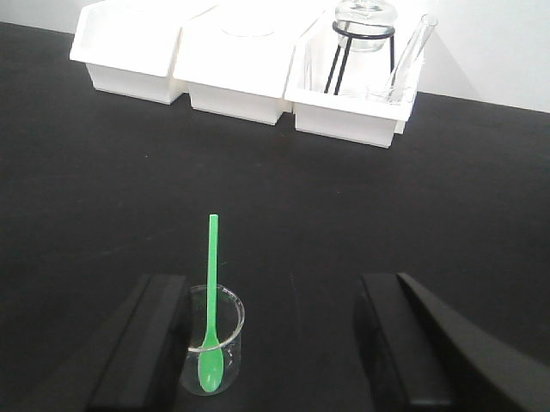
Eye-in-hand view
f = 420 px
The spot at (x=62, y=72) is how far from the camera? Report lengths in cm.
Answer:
Maybe 69.7cm.
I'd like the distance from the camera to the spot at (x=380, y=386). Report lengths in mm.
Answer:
Roughly 96mm.
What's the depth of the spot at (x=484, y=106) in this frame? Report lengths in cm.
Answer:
It's 67.4cm away.
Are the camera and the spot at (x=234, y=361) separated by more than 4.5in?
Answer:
yes
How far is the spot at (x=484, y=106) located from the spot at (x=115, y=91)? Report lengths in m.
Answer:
Looks like 0.571m.
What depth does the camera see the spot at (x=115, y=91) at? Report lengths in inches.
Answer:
Roughly 25.3in from the viewpoint.
